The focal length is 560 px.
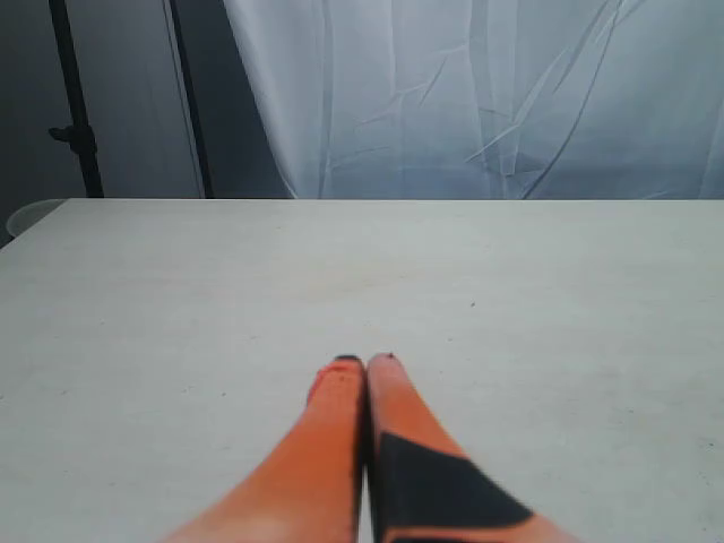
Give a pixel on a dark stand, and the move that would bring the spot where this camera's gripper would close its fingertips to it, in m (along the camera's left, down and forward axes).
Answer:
(75, 102), offset (0.371, -0.219, 0.611)

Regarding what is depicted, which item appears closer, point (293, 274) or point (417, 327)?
point (417, 327)

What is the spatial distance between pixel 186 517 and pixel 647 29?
2.326 feet

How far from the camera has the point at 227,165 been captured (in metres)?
1.125

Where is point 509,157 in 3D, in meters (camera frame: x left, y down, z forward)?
(-0.208, -0.123, 0.775)

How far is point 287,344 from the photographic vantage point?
45.0cm

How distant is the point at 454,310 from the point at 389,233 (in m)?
0.159

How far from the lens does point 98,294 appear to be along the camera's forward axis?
52.5 centimetres

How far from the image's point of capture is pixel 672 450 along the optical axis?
0.346 m

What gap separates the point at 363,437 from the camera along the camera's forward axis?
100mm

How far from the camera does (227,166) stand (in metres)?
1.126

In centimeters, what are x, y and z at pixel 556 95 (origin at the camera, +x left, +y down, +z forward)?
(-25.5, -19.6, 72.9)

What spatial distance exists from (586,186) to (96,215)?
64.8 cm

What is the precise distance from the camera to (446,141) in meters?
0.770

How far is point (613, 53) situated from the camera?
69.7 centimetres

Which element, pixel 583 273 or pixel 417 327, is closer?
pixel 417 327

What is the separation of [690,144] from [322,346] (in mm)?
592

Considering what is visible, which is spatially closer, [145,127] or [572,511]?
[572,511]
